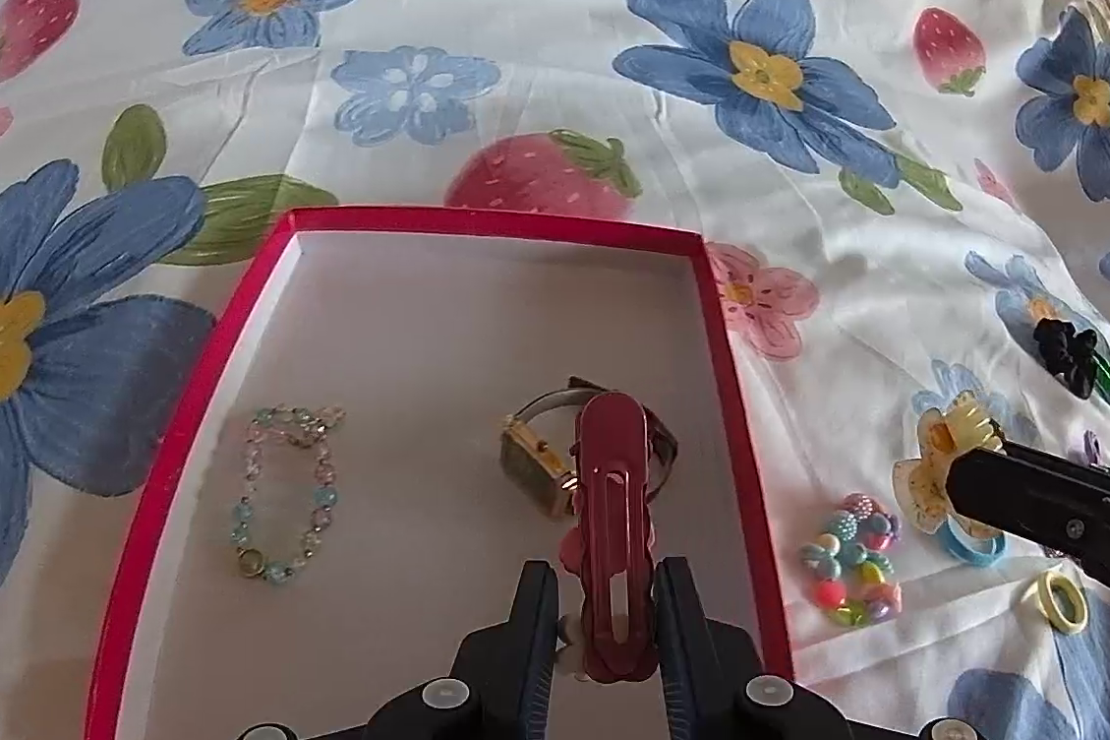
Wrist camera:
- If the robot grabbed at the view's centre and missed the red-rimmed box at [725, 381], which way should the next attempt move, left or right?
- right
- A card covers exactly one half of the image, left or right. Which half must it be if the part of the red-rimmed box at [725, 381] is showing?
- left
